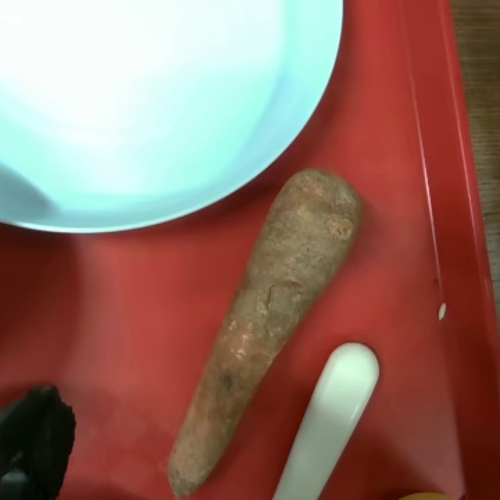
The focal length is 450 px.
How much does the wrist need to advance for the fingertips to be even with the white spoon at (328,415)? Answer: around 56 millimeters
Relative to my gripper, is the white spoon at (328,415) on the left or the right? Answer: right
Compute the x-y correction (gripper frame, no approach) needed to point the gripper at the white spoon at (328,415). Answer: 16 millimeters to the right, then 60 millimeters down
